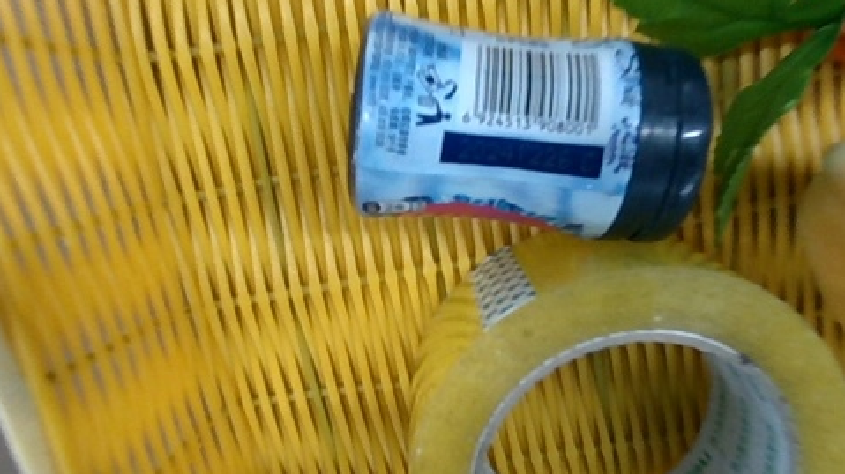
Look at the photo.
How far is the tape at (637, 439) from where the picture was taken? Approx. 21.5 centimetres.
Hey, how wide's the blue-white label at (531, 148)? Approx. 3.9 centimetres.
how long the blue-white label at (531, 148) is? Approx. 6.1 centimetres.
